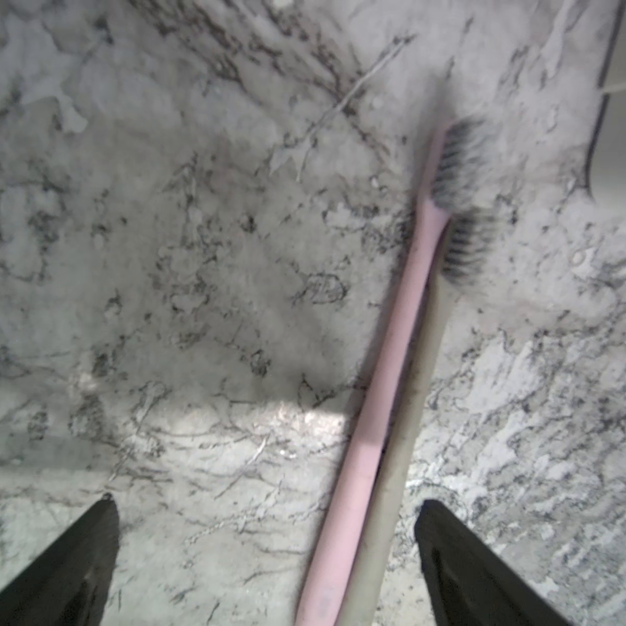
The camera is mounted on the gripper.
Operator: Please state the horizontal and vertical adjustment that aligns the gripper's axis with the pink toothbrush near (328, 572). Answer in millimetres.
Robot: right: 23 mm; down: 42 mm
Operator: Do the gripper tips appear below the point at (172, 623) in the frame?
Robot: no
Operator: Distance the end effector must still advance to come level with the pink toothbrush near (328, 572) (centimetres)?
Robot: around 1.0 cm
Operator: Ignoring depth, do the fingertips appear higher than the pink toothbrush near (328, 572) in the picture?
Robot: yes
